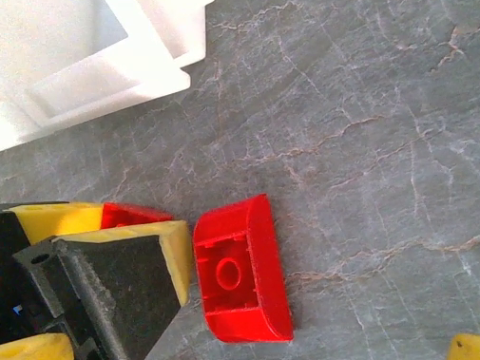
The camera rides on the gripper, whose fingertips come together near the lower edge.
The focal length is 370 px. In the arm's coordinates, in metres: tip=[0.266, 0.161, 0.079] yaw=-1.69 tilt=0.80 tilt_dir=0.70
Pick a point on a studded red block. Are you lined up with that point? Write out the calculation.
Studded red block: at (118, 215)
Spot straight below the gripper: (358, 310)
Offset right in the picture ≈ -0.124 m
Offset up in the picture ≈ 0.041 m
Picture right, in the arm's axes = (cos(yaw), sin(yaw)) = (cos(-1.69), sin(-1.69)) = (-0.119, -0.993)
Picture up, in the arm's axes = (-sin(yaw), cos(yaw)) = (0.993, -0.119)
Move = offset right × picture right + offset up × picture up = -0.124 × (-0.119, -0.993) + 0.041 × (0.993, -0.119) = (0.055, 0.118) m
Goal = tip + move = (0.266, 0.161) + (0.055, 0.118) = (0.321, 0.279) m
Distance to move = √(0.055² + 0.118²) = 0.130 m
Lined up (within 0.02 m)? 0.130 ≥ 0.02, so no
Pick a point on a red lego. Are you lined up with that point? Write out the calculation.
Red lego: at (245, 301)
Spot straight below the gripper: (358, 310)
Offset right in the picture ≈ -0.040 m
Offset up in the picture ≈ 0.003 m
Picture right, in the arm's axes = (cos(yaw), sin(yaw)) = (cos(-1.69), sin(-1.69)) = (-0.119, -0.993)
Picture up, in the arm's axes = (-sin(yaw), cos(yaw)) = (0.993, -0.119)
Move = offset right × picture right + offset up × picture up = -0.040 × (-0.119, -0.993) + 0.003 × (0.993, -0.119) = (0.008, 0.039) m
Goal = tip + move = (0.266, 0.161) + (0.008, 0.039) = (0.274, 0.200) m
Distance to move = √(0.008² + 0.039²) = 0.040 m
Lined up (within 0.02 m)? 0.040 ≥ 0.02, so no
